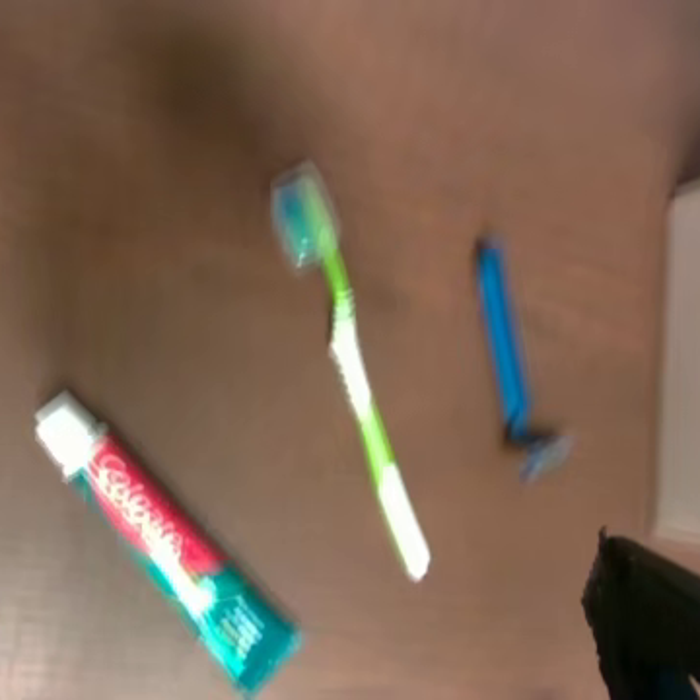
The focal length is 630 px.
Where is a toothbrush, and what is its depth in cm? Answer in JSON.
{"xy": [298, 201], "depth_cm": 29.5}
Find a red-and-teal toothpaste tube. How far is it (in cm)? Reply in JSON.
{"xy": [251, 638], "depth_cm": 26.3}
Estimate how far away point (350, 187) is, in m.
0.310
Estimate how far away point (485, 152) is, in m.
0.333
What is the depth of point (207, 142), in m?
0.292
